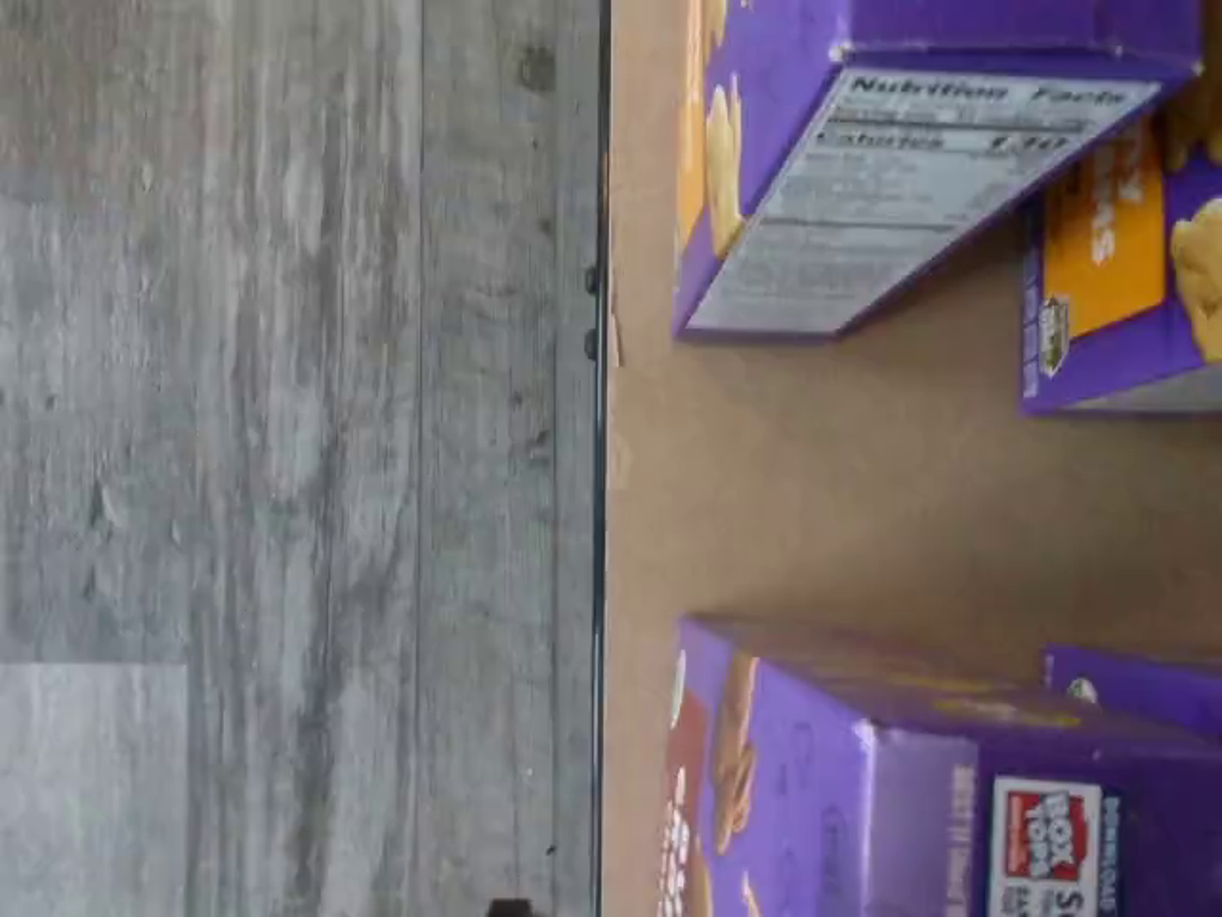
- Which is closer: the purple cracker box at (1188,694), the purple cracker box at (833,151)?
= purple cracker box at (833,151)
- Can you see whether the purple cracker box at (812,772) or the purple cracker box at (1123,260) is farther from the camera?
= purple cracker box at (1123,260)
